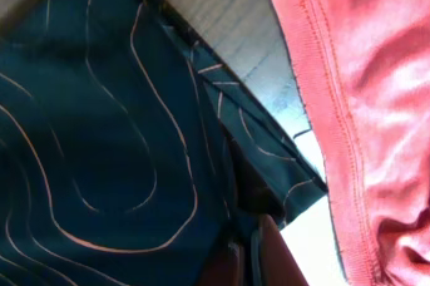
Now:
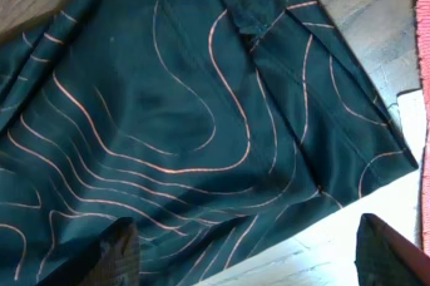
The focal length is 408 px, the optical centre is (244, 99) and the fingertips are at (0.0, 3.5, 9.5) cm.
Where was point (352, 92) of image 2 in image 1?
[263, 135]
